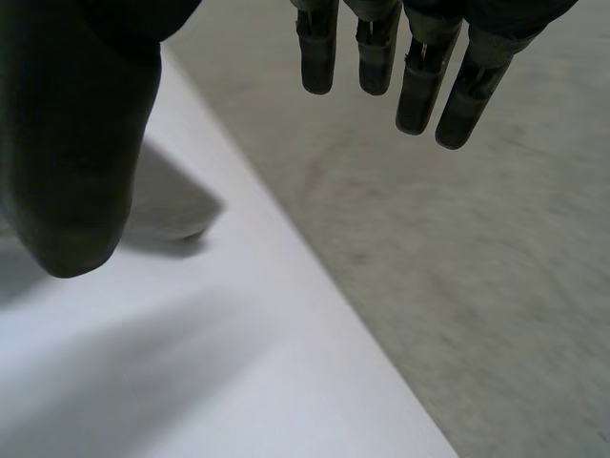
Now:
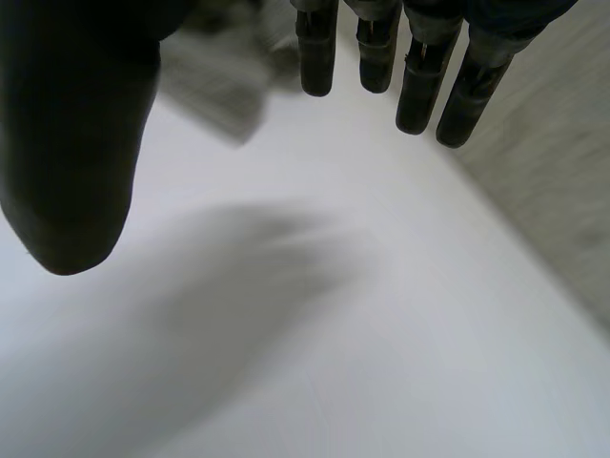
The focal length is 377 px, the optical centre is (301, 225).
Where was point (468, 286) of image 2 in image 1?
[261, 294]
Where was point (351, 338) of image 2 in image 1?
[150, 333]
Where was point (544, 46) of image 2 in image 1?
[332, 116]
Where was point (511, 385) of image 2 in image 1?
[278, 364]
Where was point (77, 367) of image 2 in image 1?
out of view
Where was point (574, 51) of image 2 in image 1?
[349, 123]
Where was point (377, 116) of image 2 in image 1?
[209, 155]
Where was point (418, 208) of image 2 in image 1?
[230, 233]
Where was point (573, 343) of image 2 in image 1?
[339, 334]
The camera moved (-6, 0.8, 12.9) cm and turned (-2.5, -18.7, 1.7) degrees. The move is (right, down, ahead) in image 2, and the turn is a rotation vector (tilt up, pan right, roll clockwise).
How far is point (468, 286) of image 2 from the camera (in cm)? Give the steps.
In image 1: (261, 294)
Lens distortion: small
Corrected for the turn = (261, 294) rotated by (2.5, 18.7, -1.7) degrees = (387, 277)
Parallax in x = 387 − 468 = -81 px
Pixels from centre = 387 − 301 = 86 px
Depth = (focal length × move right − pixels from centre × move ahead) / parallax = (377 × (-6) − 86 × 12.9) / (-81) = (-2262 − 1109.4) / (-81) = -3371.4 / (-81) = 41.6 cm
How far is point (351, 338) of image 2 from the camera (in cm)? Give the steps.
In image 1: (150, 333)
Lens distortion: small
Corrected for the turn = (150, 333) rotated by (2.5, 18.7, -1.7) degrees = (284, 311)
Parallax in x = 284 − 351 = -67 px
Pixels from centre = 284 − 301 = -17 px
Depth = (focal length × move right − pixels from centre × move ahead) / parallax = (377 × (-6) − (-17) × 12.9) / (-67) = (-2262 − (-219.3)) / (-67) = -2042.7 / (-67) = 30.5 cm
